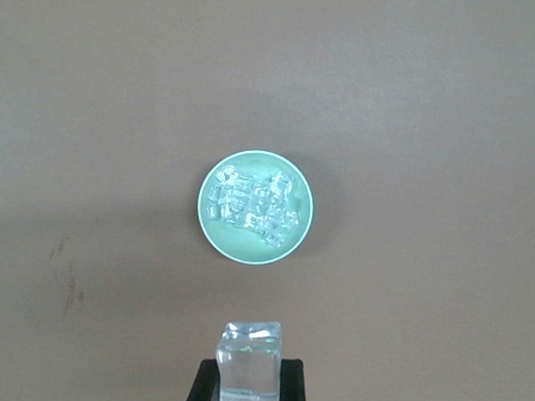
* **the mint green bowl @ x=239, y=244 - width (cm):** 13.6
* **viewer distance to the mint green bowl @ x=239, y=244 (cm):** 57.2
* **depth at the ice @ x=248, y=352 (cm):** 15.3
